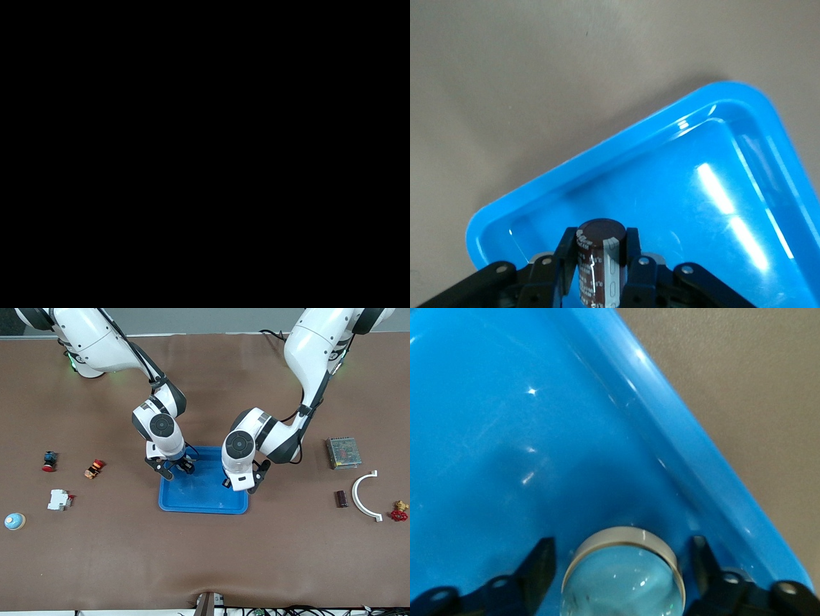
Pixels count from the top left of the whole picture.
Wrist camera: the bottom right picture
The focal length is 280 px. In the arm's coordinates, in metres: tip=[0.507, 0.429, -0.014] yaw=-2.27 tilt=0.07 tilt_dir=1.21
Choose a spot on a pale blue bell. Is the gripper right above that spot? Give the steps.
Pale blue bell: pixel (624, 579)
Spot straight below the gripper: (623, 545)
Gap right in the image ≈ 0.006 m
Gap up in the image ≈ 0.007 m (as if seen from straight overhead; perspective puts the point's pixel below the landing spot)
Image right, in the arm's axes = (cos(yaw), sin(yaw)) = (cos(-2.27), sin(-2.27)) = (-0.644, -0.765)
Image up, in the arm's axes = (-sin(yaw), cos(yaw)) = (0.765, -0.644)
Move = gap right × image right + gap up × image up = 0.006 × (-0.644, -0.765) + 0.007 × (0.765, -0.644) = (0.001, -0.009) m
Target = tip + move = (0.507, 0.429) + (0.001, -0.009) = (0.508, 0.420) m
Length of the move = √(0.001² + (-0.009)²) = 0.009 m
Lined up (within 0.02 m)? 0.009 < 0.02, so yes
